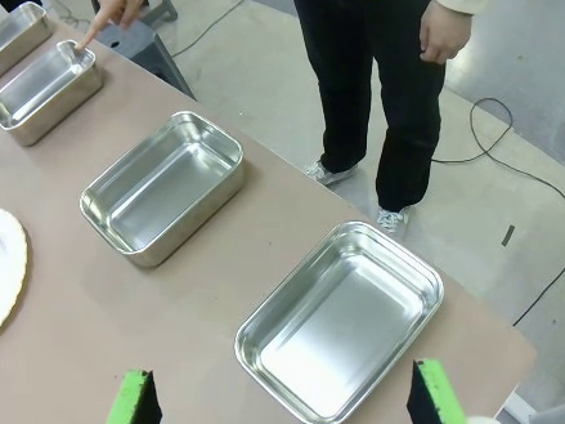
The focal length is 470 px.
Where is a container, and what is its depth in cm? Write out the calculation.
Position in the image: (171, 182)
Opposite edges: (106, 241), (223, 132)
Apparent size = sqrt((223 - 106)^2 + (241 - 132)^2) = 160 px
Actual size: about 19.0 cm
Distance from the camera = focal length * actual size / apparent size = 470 * 19.0 / 160 = 55.8 cm
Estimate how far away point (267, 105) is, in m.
1.853
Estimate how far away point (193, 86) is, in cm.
197.8
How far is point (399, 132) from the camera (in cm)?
111.0
